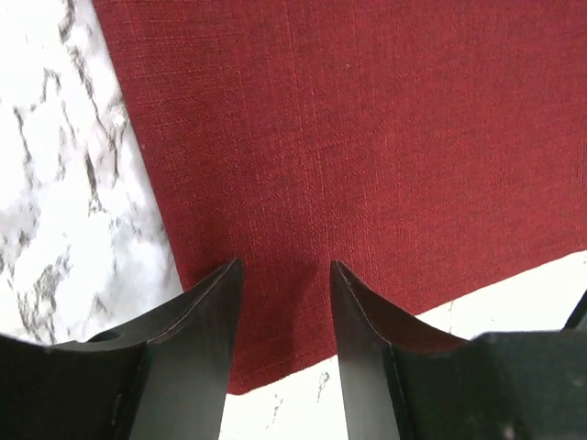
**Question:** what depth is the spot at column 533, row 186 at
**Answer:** ~18.9 centimetres

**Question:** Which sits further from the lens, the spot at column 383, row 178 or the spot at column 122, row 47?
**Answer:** the spot at column 383, row 178

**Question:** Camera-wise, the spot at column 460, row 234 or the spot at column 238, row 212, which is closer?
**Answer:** the spot at column 238, row 212

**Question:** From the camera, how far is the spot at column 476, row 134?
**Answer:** ~16.6 centimetres

